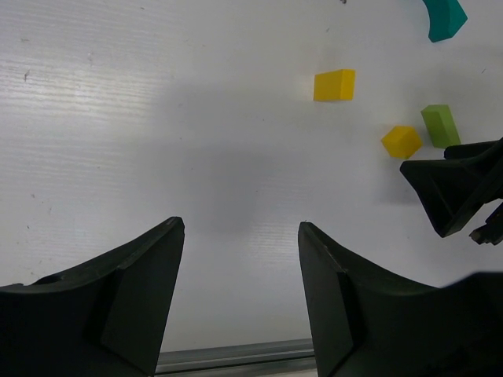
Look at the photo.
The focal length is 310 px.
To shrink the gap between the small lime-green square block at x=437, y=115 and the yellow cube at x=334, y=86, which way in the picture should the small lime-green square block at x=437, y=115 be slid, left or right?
left
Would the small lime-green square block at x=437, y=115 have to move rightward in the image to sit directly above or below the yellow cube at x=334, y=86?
no
